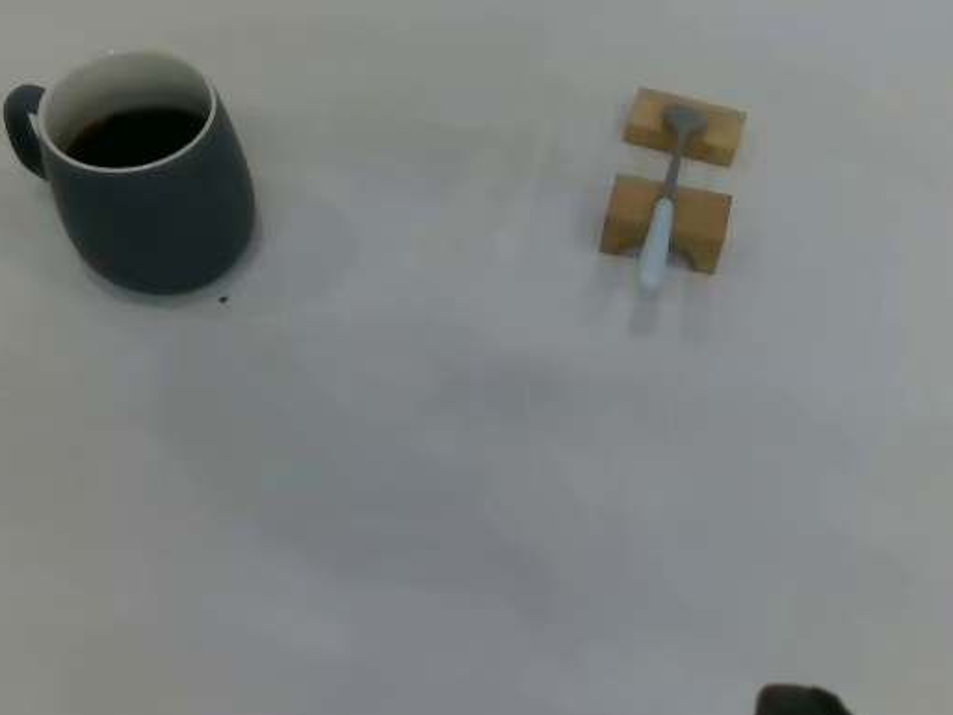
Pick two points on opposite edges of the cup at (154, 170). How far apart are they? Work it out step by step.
True size: about 8.7 cm
Edge pixels: (57, 206), (237, 141)
Size in pixels = sqrt((237 - 57)^2 + (206 - 141)^2) = 191 px
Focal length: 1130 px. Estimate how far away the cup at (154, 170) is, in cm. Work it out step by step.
Depth = focal length * true size / size in pixels = 1130 * 8.7 / 191 = 51.5 cm
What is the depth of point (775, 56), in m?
0.647
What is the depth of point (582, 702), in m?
0.472
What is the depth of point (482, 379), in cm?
54.3
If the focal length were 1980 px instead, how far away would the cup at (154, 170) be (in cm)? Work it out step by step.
Depth = focal length * true size / size in pixels = 1980 * 8.7 / 191 = 90.2 cm
